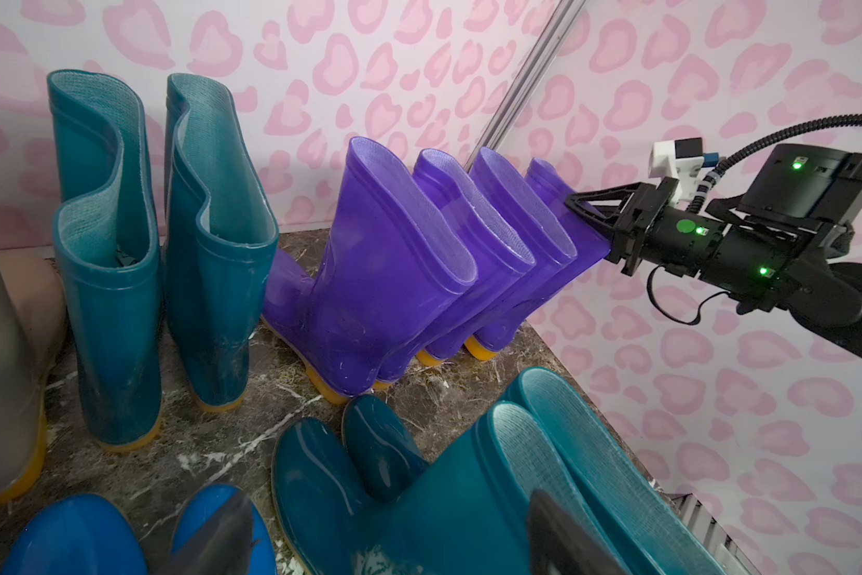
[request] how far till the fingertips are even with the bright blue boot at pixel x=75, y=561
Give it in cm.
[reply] 9
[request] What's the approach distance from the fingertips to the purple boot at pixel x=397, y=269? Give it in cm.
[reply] 21
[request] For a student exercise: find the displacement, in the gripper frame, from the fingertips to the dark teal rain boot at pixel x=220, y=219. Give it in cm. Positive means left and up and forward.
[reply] (+9, +4, +14)
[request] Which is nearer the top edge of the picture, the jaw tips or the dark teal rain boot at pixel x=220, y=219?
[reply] the dark teal rain boot at pixel x=220, y=219
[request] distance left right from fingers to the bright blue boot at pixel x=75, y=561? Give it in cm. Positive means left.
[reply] +23
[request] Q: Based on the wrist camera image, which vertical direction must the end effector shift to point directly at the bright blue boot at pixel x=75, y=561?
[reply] down
